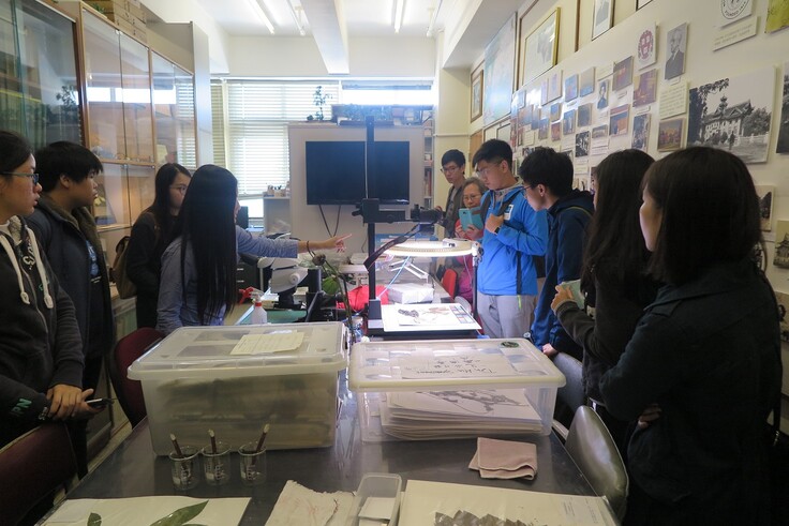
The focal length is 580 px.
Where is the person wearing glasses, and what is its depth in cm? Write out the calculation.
Location: (76, 257)
Endpoints: (63, 141), (86, 472)
Size in pixels = √((86 - 63)² + (472 - 141)²) = 332 px
True size ≈ 135.2 cm
Depth = focal length · true size / size in pixels = 580 · 135.2 / 332 = 236.2 cm
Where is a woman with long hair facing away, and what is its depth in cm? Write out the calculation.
Location: (611, 275)
Endpoints: (618, 445), (624, 151)
Size in pixels = √((624 - 618)² + (445 - 151)²) = 294 px
True size ≈ 80.3 cm
Depth = focal length · true size / size in pixels = 580 · 80.3 / 294 = 158.4 cm
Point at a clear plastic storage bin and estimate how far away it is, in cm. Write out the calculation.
Location: (451, 388)
Endpoints: (351, 388), (561, 386)
Size in pixels = √((561 - 351)² + (388 - 386)²) = 210 px
True size ≈ 50.3 cm
Depth = focal length · true size / size in pixels = 580 · 50.3 / 210 = 138.9 cm
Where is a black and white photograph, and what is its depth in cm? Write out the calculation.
Location: (734, 115)
Endpoints: (688, 144), (774, 89)
Size in pixels = √((774 - 688)² + (144 - 89)²) = 102 px
True size ≈ 31.2 cm
Depth = focal length · true size / size in pixels = 580 · 31.2 / 102 = 177.4 cm
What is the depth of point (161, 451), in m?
1.312
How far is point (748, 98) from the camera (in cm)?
171.3
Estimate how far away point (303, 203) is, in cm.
263.4
